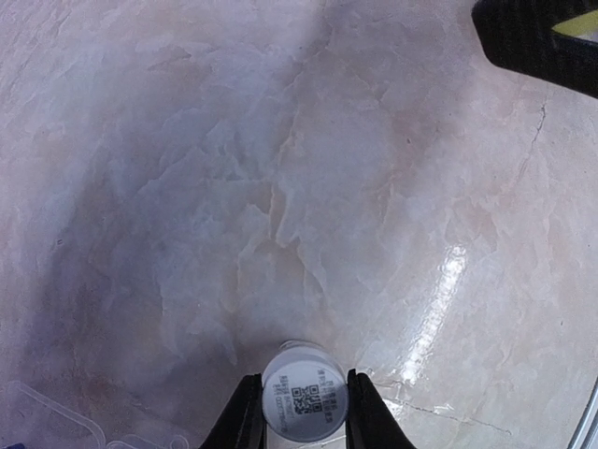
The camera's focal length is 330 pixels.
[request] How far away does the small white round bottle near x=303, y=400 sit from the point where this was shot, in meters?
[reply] 0.081 m
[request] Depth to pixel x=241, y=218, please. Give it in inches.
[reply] 5.7 in
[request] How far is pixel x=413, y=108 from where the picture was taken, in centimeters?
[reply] 15.7 cm
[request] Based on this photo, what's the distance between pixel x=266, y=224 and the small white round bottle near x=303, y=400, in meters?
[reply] 0.080 m
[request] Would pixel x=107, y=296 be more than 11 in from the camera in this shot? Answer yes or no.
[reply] no
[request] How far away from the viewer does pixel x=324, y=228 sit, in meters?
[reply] 0.144 m
